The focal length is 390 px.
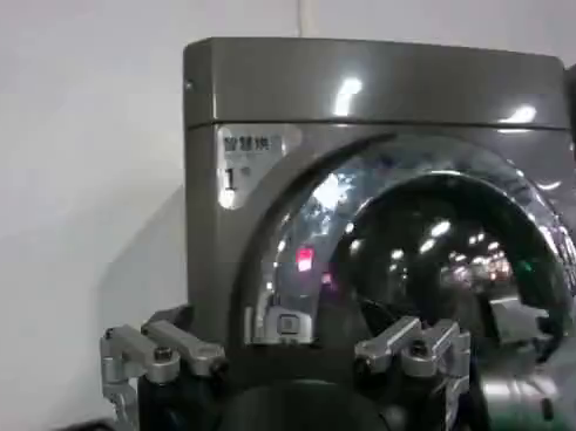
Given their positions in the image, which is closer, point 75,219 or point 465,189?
point 465,189

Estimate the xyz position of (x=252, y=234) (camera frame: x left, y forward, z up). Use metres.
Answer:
(0.050, 0.545, -0.027)

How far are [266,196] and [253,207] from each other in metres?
0.03

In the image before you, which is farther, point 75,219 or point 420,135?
point 75,219

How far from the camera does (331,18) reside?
1.56m

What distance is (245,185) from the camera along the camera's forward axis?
553mm

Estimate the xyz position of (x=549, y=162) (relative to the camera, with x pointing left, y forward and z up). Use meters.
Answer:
(-0.446, 0.688, 0.091)

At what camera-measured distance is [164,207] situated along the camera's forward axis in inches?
50.61

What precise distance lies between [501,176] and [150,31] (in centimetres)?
125.7

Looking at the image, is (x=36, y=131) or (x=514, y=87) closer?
(x=514, y=87)

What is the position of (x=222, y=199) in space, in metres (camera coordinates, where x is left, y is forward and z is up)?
(0.094, 0.547, 0.022)

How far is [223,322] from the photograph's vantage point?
1.740 feet

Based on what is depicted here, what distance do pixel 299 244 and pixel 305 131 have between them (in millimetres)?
171

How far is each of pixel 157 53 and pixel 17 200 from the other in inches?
27.06

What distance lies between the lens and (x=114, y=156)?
1.27 m

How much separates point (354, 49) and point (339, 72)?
4.7cm

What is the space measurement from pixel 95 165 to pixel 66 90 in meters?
0.28

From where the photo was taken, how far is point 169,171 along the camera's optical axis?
1.31m

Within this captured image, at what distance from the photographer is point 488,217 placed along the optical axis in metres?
0.64

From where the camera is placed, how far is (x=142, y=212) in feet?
4.15

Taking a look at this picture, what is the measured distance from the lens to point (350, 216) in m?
0.55
